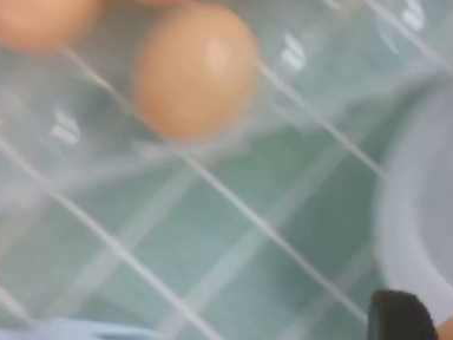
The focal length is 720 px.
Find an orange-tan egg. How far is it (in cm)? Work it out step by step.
Location: (196, 71)
Opposite edges: (197, 5), (197, 138)
Size in pixels = 138 - 5 = 133 px
Physical size ≈ 4.7 cm
Distance = focal length * physical size / size in pixels = 720 * 4.7 / 133 = 25.4 cm
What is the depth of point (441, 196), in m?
0.279
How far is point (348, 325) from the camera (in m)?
0.286
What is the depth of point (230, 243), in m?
0.291
